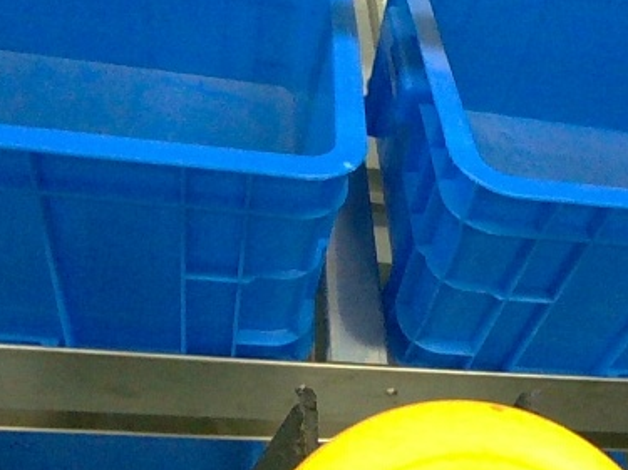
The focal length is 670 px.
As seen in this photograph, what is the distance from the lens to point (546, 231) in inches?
12.63

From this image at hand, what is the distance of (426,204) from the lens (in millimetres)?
388

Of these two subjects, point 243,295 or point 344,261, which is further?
point 344,261

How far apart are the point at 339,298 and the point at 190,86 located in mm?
262

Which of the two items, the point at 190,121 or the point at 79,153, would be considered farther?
the point at 190,121

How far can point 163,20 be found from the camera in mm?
570

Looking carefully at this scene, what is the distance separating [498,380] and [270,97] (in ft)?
1.057

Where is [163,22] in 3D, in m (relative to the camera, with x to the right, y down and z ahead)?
(-0.122, -0.173, 0.572)

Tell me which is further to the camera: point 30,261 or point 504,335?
point 504,335

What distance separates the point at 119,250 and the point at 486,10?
393mm

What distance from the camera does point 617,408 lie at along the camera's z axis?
16.89 inches

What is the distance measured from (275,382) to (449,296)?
118mm

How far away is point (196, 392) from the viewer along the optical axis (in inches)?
16.03

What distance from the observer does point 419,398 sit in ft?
1.366

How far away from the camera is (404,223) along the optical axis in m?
0.427

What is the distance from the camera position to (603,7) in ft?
1.883

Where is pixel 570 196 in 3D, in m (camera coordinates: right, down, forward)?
(0.117, -0.017, 0.304)

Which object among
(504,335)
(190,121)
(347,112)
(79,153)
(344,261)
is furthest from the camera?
(190,121)

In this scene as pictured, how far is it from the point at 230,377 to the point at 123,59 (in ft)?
1.069

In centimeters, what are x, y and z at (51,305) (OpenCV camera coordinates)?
(-13.7, 3.8, 36.0)

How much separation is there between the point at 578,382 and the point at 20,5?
1.669ft

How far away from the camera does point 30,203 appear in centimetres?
30.6

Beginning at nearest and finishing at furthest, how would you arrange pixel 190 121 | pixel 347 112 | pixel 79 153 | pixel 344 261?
pixel 79 153 → pixel 347 112 → pixel 344 261 → pixel 190 121
